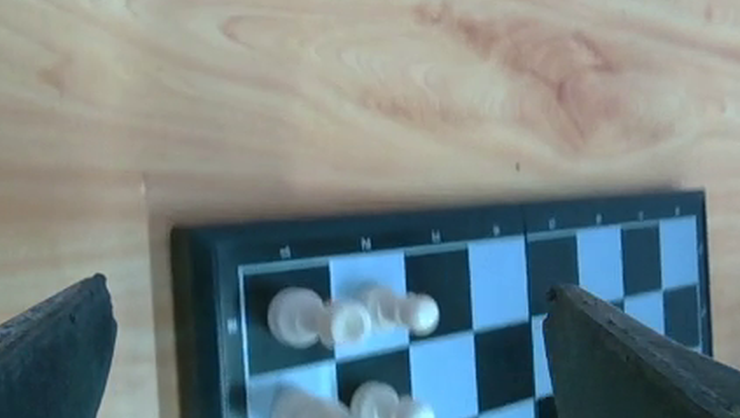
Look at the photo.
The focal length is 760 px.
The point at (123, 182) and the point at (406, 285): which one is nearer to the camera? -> The point at (123, 182).
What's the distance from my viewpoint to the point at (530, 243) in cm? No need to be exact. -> Roughly 30cm.
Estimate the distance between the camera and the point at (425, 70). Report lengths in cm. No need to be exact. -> Roughly 29cm.
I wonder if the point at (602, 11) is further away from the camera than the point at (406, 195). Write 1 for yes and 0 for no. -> 1
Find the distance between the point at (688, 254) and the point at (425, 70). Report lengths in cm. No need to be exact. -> Roughly 18cm.
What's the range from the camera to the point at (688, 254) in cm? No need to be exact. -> Roughly 38cm.
